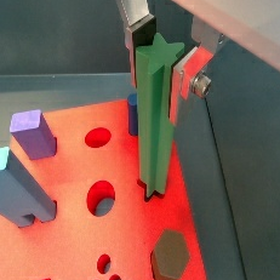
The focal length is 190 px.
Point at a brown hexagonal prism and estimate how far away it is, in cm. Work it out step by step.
Position in the image: (171, 255)
Edge pixels: (155, 250), (186, 265)
Size in the image = sqrt((186 - 155)^2 + (265 - 250)^2) = 34 px
Actual size ≈ 2.9 cm
Distance from the camera = focal length * actual size / size in the image = 190 * 2.9 / 34 = 16.2 cm
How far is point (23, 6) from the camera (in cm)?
30.4
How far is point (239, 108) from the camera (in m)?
0.317
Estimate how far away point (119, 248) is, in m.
0.212
